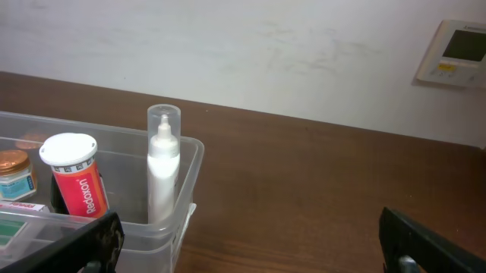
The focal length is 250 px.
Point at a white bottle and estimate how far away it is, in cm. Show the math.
Position in the image: (164, 156)
Edge pixels: (148, 169), (178, 169)
Size in the image = 178 - 148 = 30 px
Actual size ≈ 2.8 cm
Depth = focal length × actual size / size in the image = 250 × 2.8 / 30 = 23.3 cm
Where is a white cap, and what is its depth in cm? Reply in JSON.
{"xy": [68, 148], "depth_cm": 18.0}
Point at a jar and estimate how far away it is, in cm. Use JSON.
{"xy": [17, 174], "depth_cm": 27.8}
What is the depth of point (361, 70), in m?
0.560
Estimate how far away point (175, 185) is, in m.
0.245
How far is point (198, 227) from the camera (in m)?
0.301
